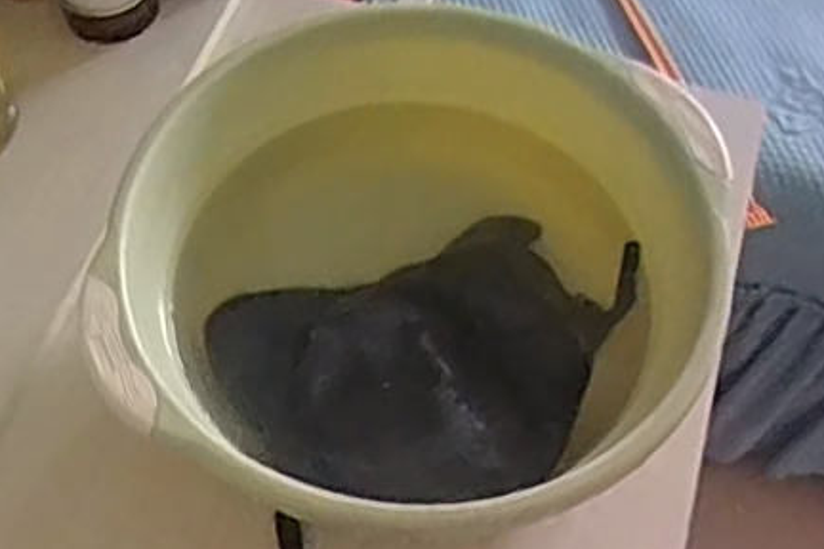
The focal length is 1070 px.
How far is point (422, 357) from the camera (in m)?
0.56
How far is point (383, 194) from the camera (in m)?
0.54
